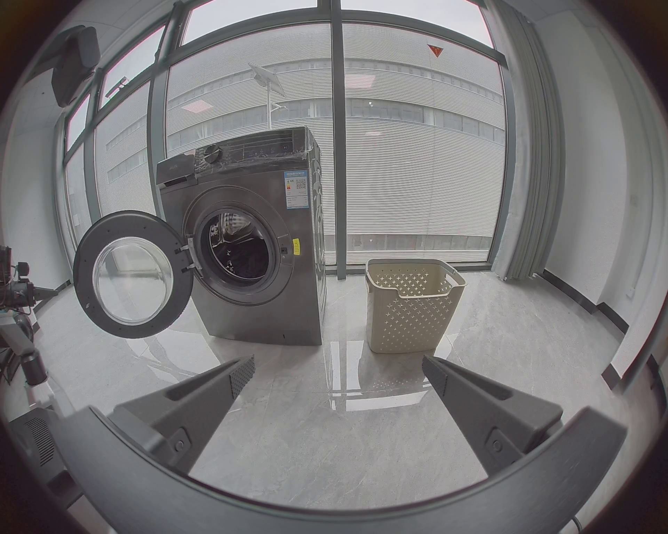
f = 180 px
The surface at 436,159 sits 41.9in from the camera.
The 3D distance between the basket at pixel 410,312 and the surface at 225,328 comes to 31.7in.
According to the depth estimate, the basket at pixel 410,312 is 24.0in from the camera.
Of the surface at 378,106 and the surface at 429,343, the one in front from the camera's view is the surface at 429,343.
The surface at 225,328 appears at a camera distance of 29.3in.
